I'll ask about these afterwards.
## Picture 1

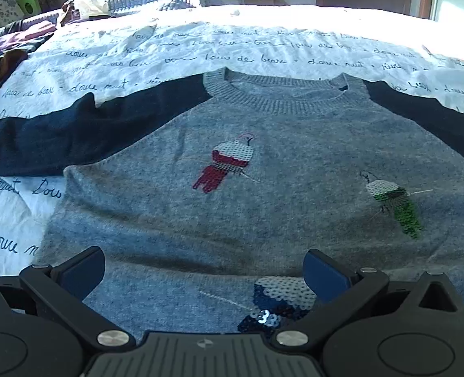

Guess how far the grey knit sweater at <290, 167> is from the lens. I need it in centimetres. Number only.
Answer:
26.4
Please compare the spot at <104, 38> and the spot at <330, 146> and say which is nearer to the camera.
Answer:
spot at <330, 146>
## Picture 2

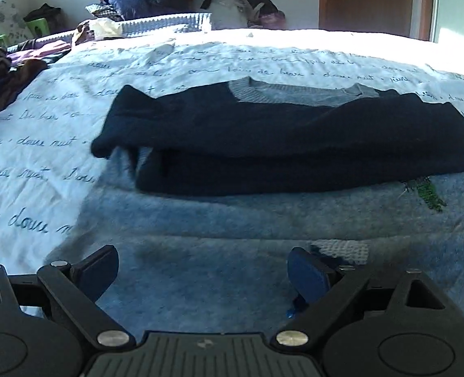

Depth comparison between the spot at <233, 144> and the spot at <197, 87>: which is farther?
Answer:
spot at <197, 87>
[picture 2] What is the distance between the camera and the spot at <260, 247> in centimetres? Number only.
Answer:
16.8
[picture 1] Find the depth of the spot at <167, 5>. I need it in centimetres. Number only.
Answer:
82.7
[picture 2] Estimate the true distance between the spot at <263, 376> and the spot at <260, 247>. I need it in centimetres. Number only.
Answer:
11.8
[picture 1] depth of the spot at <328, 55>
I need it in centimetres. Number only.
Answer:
43.7
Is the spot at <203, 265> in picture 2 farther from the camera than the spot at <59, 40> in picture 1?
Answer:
no
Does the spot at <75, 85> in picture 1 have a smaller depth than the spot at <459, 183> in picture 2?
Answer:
no
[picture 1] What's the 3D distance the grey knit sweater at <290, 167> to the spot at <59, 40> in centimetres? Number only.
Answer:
64.5
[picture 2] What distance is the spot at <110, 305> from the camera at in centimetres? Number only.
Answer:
15.3
